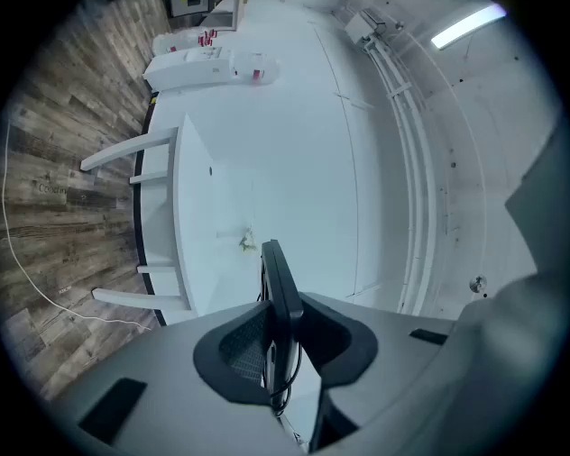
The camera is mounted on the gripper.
Prompt: Give me the depth of pixel (325,198). Use a full sentence.
Response: The camera's distance to pixel (325,198) comes out to 1.3 m.

Prompt: Give me the depth of pixel (319,272). Use a full sentence.
Response: The camera's distance to pixel (319,272) comes out to 1.4 m.

Prompt: Give me the depth of pixel (341,223). Use a full sentence.
Response: The camera's distance to pixel (341,223) comes out to 1.4 m.

Prompt: Give me the depth of pixel (254,220). Use a full sentence.
Response: The camera's distance to pixel (254,220) comes out to 1.2 m.

Prompt: Give me the depth of pixel (249,269). Use a full sentence.
Response: The camera's distance to pixel (249,269) comes out to 1.2 m.

Prompt: Give me the depth of pixel (233,250). Use a full sentence.
Response: The camera's distance to pixel (233,250) comes out to 1.1 m.

Prompt: Estimate the camera's range to pixel (380,191). Use a full sentence.
Response: The distance from the camera to pixel (380,191) is 1.6 m.

Prompt: Pixel (233,250) and pixel (380,191): distance? Use a full sentence.
Response: As the crow flies, pixel (233,250) to pixel (380,191) is 1.9 m.

